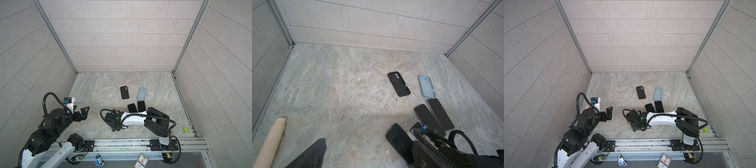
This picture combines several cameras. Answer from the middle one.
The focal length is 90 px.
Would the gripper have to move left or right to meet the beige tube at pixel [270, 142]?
left
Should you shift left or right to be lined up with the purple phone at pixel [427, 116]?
right
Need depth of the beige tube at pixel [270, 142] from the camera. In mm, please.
263
